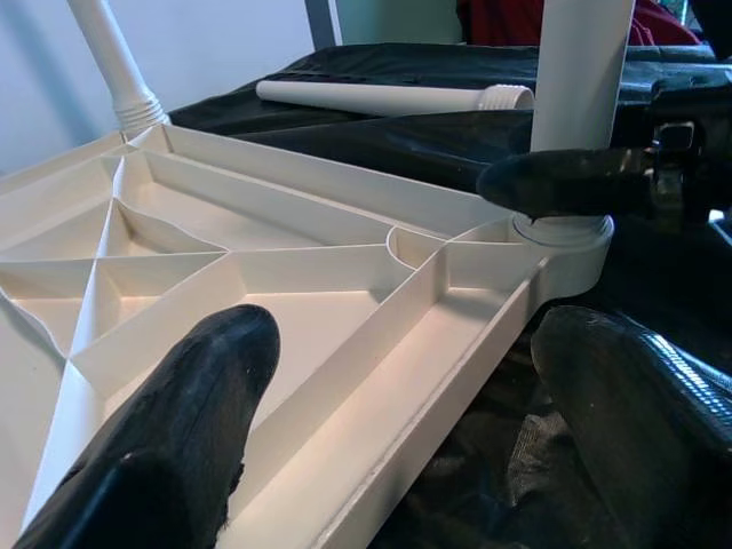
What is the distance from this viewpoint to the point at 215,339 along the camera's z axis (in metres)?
0.077

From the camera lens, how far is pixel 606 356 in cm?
7.9

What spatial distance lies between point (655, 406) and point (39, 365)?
10.06 inches

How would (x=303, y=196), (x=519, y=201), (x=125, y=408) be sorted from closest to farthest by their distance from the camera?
1. (x=125, y=408)
2. (x=519, y=201)
3. (x=303, y=196)

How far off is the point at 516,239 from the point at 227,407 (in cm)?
16.9

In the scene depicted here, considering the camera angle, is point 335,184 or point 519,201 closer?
point 519,201

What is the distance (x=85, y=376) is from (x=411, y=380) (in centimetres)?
12.9

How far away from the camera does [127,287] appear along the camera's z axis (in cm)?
25.3

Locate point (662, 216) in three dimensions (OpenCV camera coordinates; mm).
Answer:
(118, -23, 187)

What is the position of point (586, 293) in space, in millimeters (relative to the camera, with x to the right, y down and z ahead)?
(100, 10, 216)

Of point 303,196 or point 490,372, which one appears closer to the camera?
point 490,372

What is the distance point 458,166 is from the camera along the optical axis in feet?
1.033

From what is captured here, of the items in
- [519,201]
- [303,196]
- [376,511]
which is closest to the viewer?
[376,511]

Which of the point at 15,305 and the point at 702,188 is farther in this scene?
the point at 15,305

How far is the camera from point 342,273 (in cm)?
22.7

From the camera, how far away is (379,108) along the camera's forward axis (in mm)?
439

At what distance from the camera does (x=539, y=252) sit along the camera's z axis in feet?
0.671

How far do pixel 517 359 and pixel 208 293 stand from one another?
145 millimetres

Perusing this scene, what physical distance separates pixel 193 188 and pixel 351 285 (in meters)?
0.216

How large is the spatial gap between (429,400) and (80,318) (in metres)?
0.160

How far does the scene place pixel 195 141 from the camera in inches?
16.27

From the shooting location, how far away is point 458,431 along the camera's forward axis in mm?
171

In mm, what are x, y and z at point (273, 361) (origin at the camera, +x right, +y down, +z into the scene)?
(-21, 19, 98)
